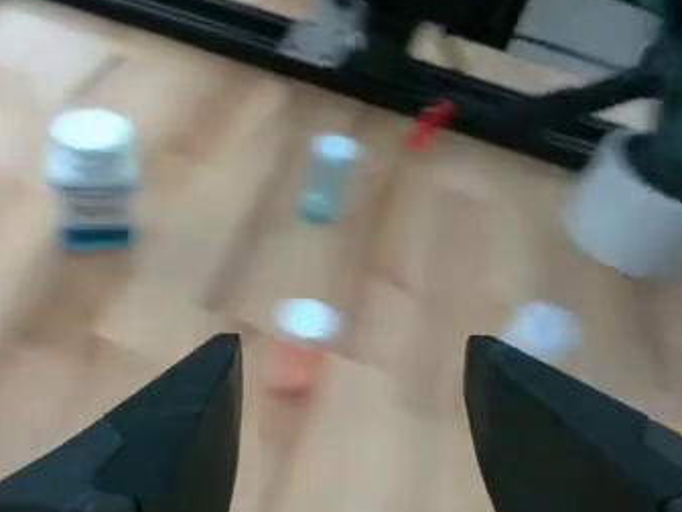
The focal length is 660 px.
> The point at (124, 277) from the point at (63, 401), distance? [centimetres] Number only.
8.9
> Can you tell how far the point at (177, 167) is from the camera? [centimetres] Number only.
47.4
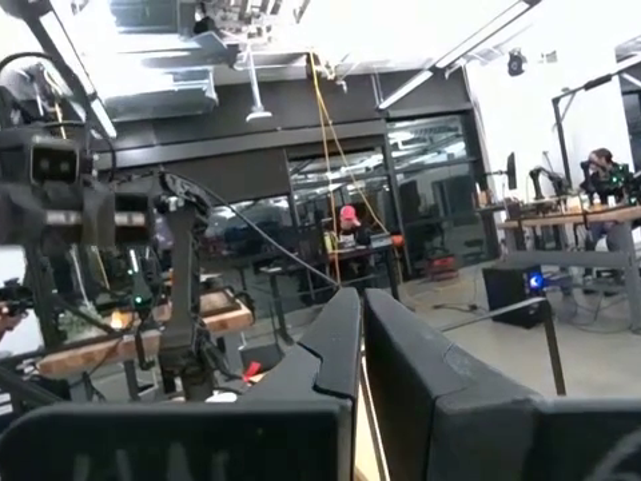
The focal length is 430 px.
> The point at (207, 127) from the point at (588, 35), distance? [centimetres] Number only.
395.0
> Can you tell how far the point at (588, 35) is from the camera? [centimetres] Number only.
409.1
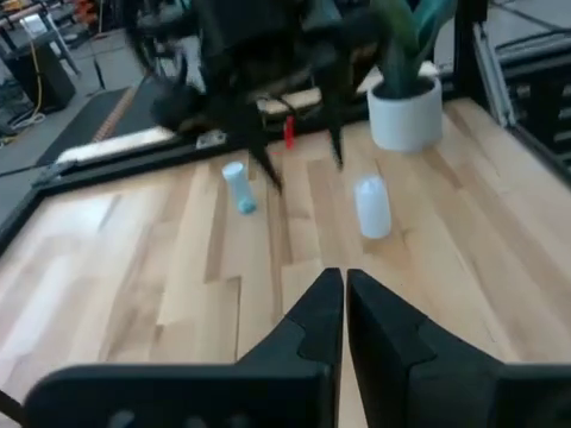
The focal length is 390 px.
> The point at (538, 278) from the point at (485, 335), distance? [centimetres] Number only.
7.7
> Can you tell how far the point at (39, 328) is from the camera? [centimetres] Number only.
42.8
